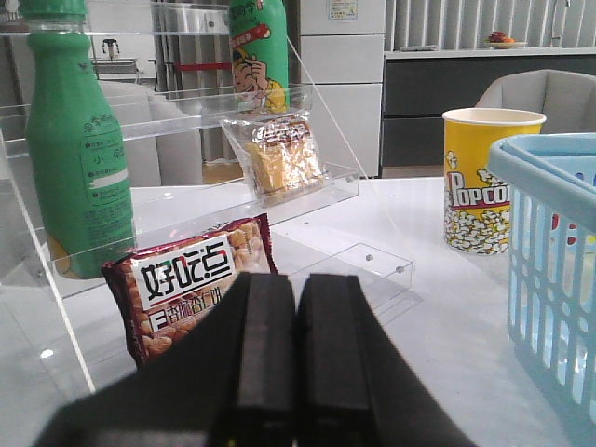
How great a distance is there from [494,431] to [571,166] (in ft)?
0.77

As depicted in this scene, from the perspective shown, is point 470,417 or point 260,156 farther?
point 260,156

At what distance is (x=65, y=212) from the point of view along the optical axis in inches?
13.29

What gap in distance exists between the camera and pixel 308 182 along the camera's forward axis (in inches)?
19.60

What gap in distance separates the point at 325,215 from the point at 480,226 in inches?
9.92

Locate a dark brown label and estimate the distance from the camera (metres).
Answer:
[287,135], 0.496 metres

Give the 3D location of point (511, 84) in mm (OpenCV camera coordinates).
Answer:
(785, -437, 1696)

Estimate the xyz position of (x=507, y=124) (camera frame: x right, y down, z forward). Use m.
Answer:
(0.241, -0.091, 0.531)

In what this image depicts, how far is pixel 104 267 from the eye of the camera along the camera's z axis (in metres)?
0.33

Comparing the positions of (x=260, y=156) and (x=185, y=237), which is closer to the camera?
(x=185, y=237)

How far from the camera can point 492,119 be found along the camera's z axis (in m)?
0.62

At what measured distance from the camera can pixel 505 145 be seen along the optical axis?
372 millimetres

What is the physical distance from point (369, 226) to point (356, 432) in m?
0.65

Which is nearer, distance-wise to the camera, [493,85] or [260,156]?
[260,156]

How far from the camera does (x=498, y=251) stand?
1.982ft

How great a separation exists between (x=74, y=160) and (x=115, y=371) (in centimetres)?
19.5

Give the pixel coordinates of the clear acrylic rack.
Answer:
[187, 120]

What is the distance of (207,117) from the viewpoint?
471mm

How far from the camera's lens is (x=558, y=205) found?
27.9cm
